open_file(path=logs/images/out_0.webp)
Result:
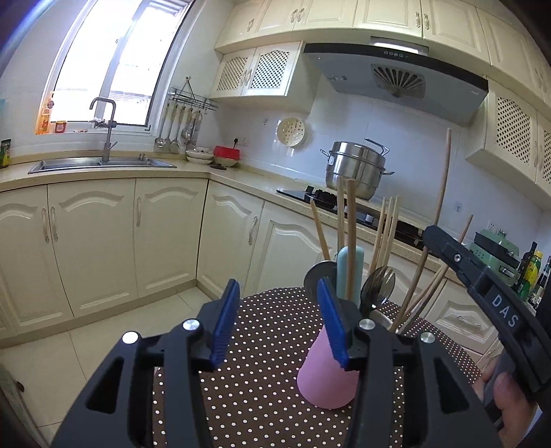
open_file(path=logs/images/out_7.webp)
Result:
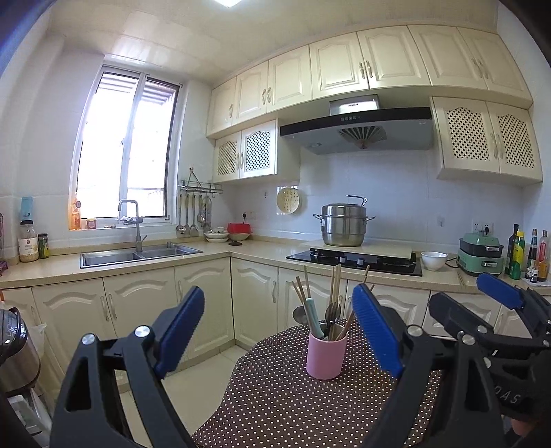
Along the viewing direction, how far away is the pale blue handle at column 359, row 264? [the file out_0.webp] 14.8 cm
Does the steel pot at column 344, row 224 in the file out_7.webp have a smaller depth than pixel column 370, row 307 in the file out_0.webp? No
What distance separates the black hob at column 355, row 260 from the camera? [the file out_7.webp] 103.6 cm
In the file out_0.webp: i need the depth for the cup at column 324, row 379 16.1 cm
